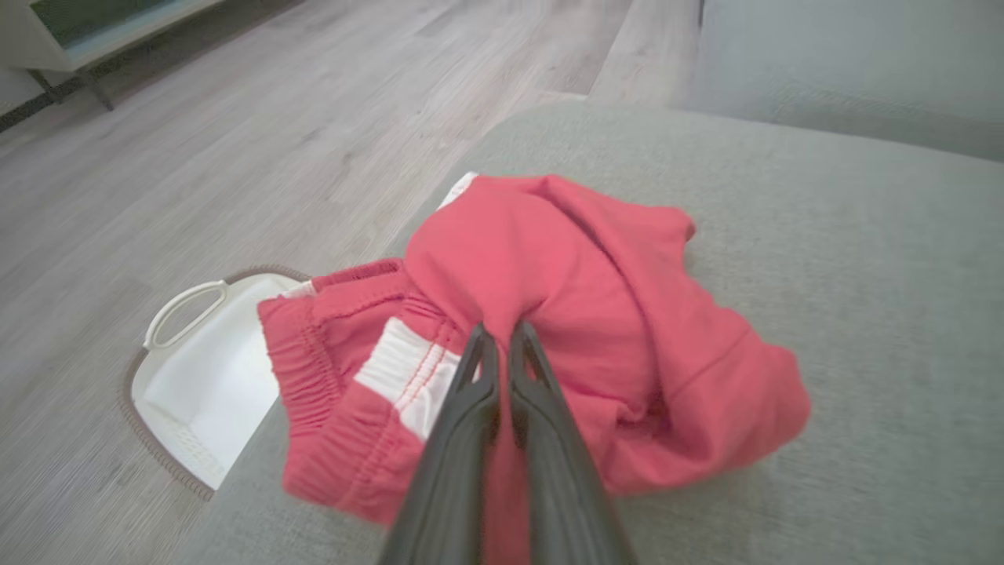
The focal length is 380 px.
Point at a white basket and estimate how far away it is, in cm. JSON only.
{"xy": [200, 381], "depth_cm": 48.3}
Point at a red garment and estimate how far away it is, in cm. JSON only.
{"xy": [538, 252], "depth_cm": 12.8}
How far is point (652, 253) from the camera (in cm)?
13.7
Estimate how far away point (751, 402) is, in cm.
10.8
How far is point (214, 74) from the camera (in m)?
1.31
